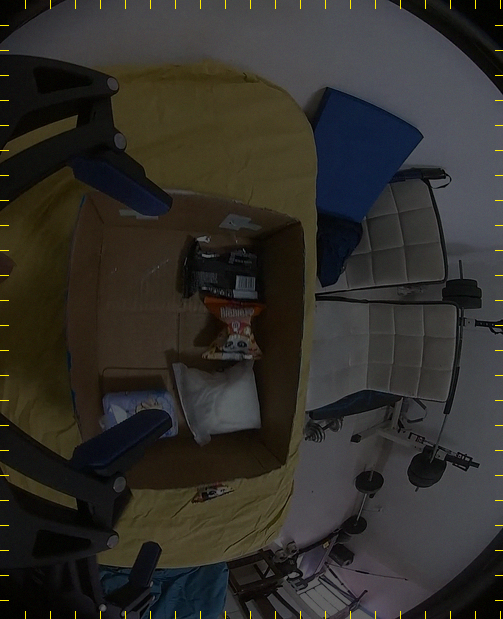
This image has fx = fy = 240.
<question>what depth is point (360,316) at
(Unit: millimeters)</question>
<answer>896 mm</answer>
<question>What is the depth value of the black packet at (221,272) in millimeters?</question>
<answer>312 mm</answer>
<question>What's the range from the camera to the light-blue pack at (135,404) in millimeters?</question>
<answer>262 mm</answer>
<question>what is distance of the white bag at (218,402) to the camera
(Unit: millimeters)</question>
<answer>281 mm</answer>
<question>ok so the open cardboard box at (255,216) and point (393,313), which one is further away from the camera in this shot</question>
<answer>point (393,313)</answer>
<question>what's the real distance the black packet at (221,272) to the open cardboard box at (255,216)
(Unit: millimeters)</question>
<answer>89 mm</answer>
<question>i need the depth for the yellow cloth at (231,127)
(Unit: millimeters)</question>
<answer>327 mm</answer>
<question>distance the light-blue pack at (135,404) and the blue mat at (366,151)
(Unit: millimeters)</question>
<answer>737 mm</answer>
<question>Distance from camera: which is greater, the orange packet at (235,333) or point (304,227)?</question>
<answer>point (304,227)</answer>
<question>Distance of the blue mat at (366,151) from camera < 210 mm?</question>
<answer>no</answer>
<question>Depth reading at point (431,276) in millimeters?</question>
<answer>571 mm</answer>
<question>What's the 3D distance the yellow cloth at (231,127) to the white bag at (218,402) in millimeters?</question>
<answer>441 mm</answer>
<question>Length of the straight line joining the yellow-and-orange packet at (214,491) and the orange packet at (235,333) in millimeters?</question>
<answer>266 mm</answer>
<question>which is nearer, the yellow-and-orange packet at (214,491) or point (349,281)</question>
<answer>the yellow-and-orange packet at (214,491)</answer>
